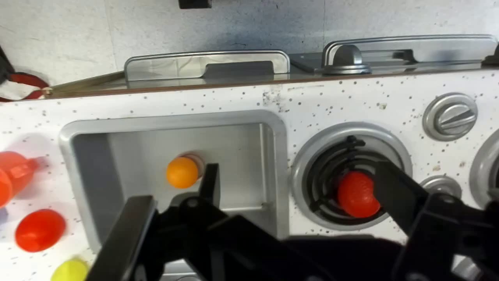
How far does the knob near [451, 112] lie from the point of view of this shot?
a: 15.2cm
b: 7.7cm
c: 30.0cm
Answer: c
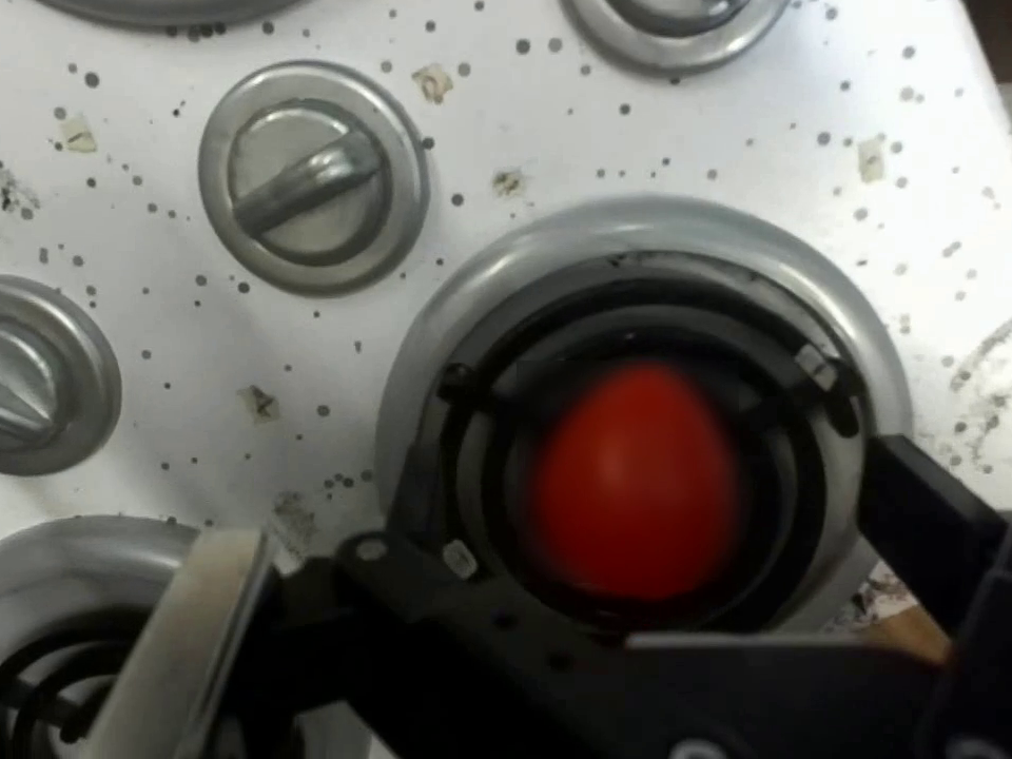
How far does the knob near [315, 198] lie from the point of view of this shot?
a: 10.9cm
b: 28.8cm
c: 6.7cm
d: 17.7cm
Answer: d
